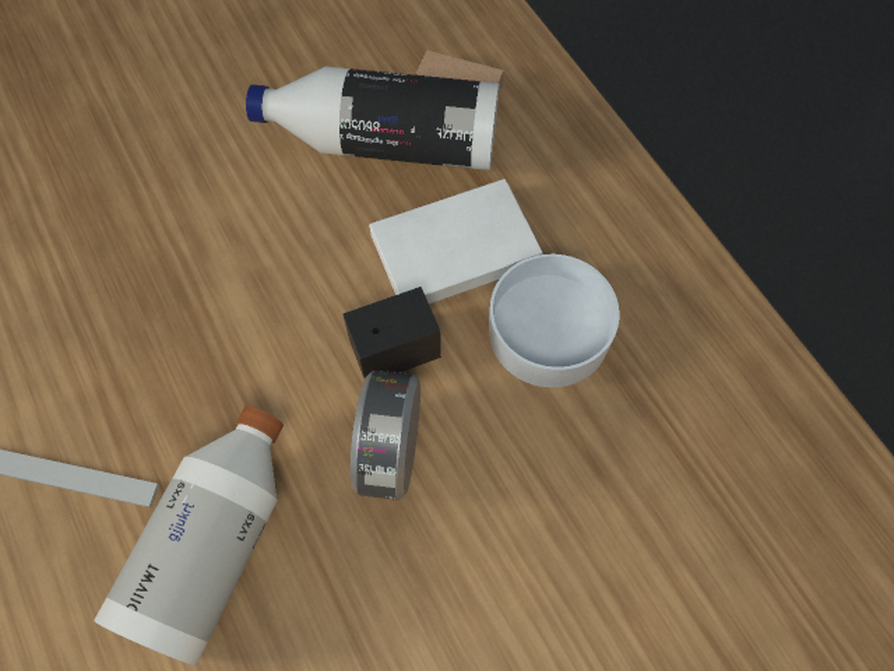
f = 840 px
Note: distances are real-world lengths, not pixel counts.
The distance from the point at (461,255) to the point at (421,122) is 109 millimeters.
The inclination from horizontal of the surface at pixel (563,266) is 89 degrees.
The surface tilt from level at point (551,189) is 0 degrees.
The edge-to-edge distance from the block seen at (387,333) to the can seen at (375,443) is 13 millimeters.
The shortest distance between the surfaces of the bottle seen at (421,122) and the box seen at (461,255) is 11 millimeters.
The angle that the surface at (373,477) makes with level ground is 59 degrees.
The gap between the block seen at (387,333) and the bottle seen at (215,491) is 68 millimeters.
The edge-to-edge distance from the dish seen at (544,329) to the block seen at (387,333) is 39 millimeters.
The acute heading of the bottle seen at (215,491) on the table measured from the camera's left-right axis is 68 degrees.
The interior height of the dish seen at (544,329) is 28 millimeters.
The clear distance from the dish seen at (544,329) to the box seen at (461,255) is 9 millimeters.
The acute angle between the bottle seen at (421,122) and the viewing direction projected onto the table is 82 degrees.
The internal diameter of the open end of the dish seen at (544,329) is 90 millimeters.
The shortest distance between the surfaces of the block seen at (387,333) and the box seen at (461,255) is 7 millimeters.
